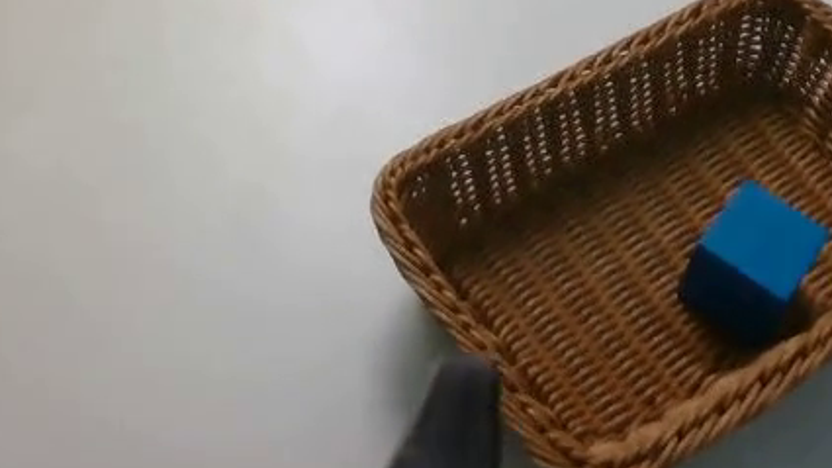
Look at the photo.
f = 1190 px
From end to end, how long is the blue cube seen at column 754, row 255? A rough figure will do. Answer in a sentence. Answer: Lengthwise, the blue cube seen at column 754, row 255 comes in at around 0.07 meters.
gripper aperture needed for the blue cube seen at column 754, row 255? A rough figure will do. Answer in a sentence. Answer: A gripper closing on the blue cube seen at column 754, row 255 needs an opening of about 0.05 meters.
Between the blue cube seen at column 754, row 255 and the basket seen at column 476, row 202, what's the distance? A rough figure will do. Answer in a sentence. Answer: The 3D distance between the blue cube seen at column 754, row 255 and the basket seen at column 476, row 202 comes to 0.15 meters.
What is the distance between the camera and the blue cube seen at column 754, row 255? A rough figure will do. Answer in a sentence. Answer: From where the picture was taken, the blue cube seen at column 754, row 255 is about 0.58 meters away.
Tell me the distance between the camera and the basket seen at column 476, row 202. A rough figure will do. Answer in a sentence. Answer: From where the picture was taken, the basket seen at column 476, row 202 is about 0.64 meters away.
